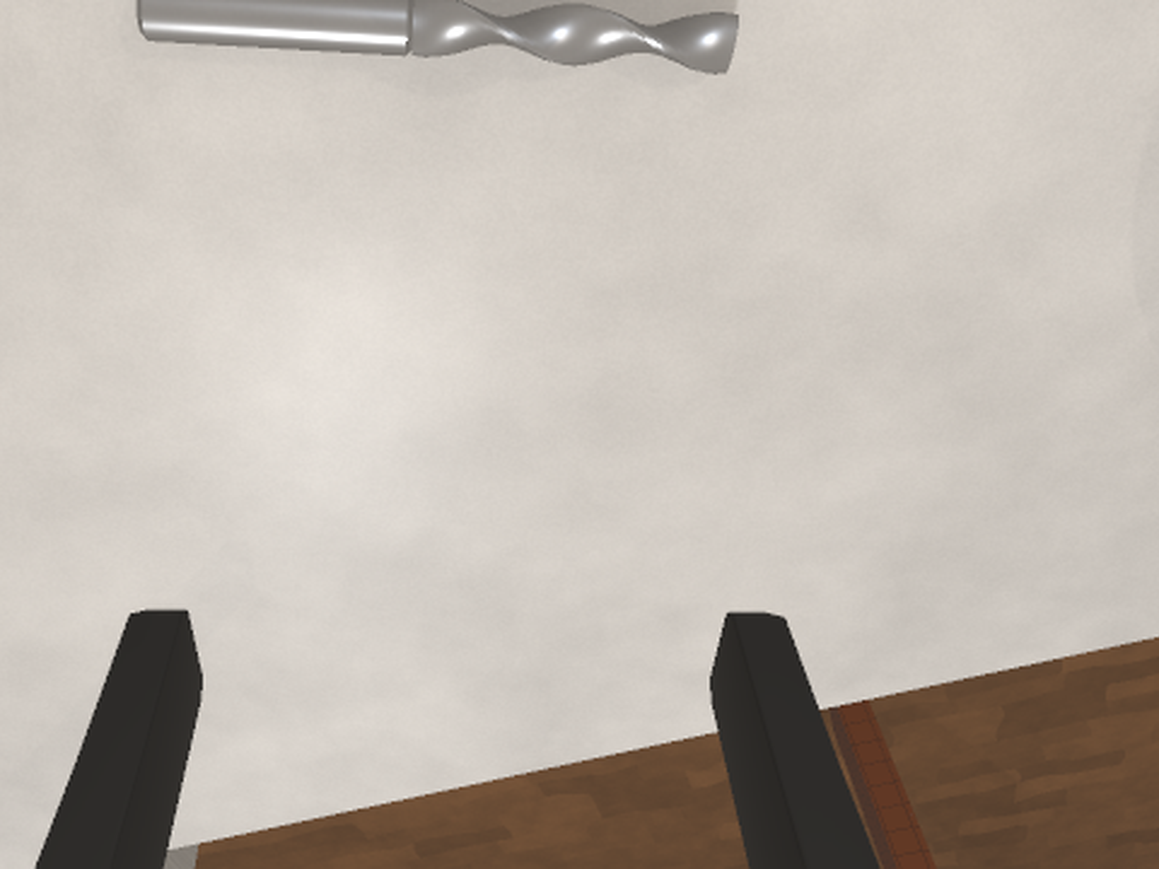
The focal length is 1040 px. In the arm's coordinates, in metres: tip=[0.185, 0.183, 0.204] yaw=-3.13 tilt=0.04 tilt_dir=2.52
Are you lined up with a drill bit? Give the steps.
Drill bit: at (438, 30)
Spot straight below the gripper: (436, 146)
Offset right in the picture ~ 0.000 m
Offset up in the picture ~ 0.024 m
Picture right, in the arm's axes = (cos(yaw), sin(yaw)) = (cos(-3.13), sin(-3.13)) = (-1.000, -0.012)
Picture up, in the arm's axes = (-sin(yaw), cos(yaw)) = (0.012, -1.000)
Move = offset right * picture right + offset up * picture up = 0.000 * (-1.000, -0.012) + 0.024 * (0.012, -1.000) = (0.000, -0.024) m
New position = tip + move = (0.185, 0.183) + (0.000, -0.024) = (0.185, 0.159) m
Distance to move = sqrt(0.000**2 + (-0.024)**2) = 0.024 m
Lined up (within 0.02 m)? 0.024 >= 0.02, so no
